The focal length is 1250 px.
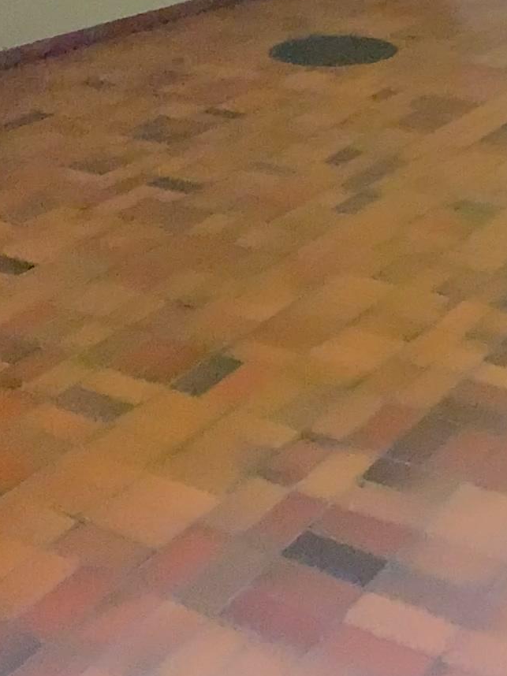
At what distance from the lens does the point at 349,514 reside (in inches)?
104

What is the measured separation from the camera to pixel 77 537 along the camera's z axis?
8.58 ft

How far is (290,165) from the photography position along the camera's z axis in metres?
4.63

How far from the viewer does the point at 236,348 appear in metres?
3.33

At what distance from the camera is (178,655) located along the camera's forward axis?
2.29 meters

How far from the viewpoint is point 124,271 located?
381 cm

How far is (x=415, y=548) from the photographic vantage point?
8.29ft

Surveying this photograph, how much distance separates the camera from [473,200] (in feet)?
13.9
